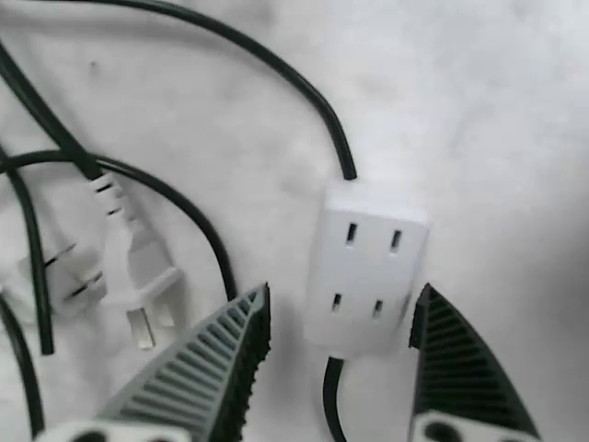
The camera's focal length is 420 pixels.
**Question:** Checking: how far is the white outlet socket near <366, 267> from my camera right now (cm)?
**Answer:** Approximately 12.7 centimetres.

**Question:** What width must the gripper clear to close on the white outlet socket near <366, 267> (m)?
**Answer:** Something like 0.033 metres.

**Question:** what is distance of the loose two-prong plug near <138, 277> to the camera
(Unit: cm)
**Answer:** 12.9 centimetres from the camera.

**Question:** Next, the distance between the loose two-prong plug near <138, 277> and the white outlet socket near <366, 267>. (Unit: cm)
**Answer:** Straight line: 7.0 centimetres.

